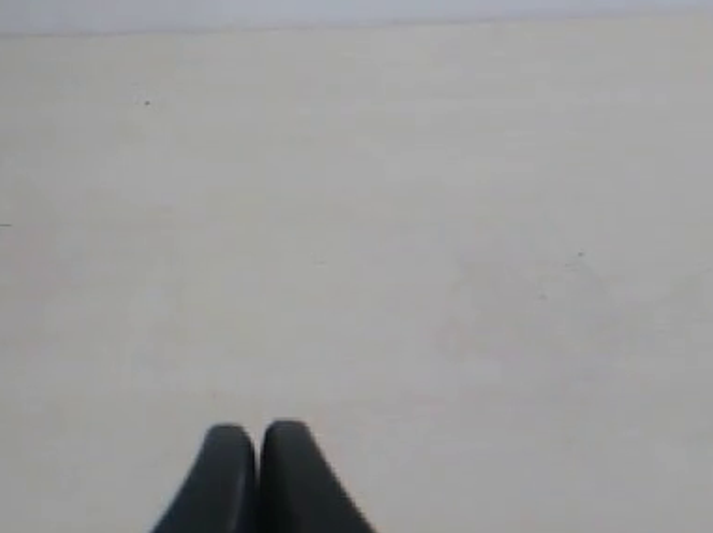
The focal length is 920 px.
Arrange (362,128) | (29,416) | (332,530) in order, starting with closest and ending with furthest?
(332,530)
(29,416)
(362,128)

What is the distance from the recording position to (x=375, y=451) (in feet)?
1.16

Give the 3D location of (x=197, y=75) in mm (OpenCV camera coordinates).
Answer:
(-107, -129, 611)

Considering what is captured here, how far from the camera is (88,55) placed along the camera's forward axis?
632 mm

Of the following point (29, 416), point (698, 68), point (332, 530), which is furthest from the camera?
point (698, 68)

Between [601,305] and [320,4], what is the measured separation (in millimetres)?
342

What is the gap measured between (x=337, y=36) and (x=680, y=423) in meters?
0.40

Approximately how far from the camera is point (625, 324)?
1.394 ft

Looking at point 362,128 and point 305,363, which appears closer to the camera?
point 305,363

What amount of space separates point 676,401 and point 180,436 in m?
0.20

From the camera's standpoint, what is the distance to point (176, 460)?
345mm

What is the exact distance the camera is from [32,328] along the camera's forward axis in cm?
39.8

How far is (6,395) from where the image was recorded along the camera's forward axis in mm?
365

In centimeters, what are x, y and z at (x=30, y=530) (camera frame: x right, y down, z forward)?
(-11.3, 9.2, 31.5)

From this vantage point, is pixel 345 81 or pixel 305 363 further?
pixel 345 81

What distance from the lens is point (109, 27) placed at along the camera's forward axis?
2.158 feet

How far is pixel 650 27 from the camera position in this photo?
2.319 ft

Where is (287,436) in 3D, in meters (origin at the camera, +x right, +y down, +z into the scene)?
(-0.009, 0.021, 0.114)

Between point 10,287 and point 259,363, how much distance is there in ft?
0.42

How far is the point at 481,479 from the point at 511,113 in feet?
0.99

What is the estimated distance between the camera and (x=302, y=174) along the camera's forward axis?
516mm

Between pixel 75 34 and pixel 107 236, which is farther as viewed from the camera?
pixel 75 34

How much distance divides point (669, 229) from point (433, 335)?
154 mm
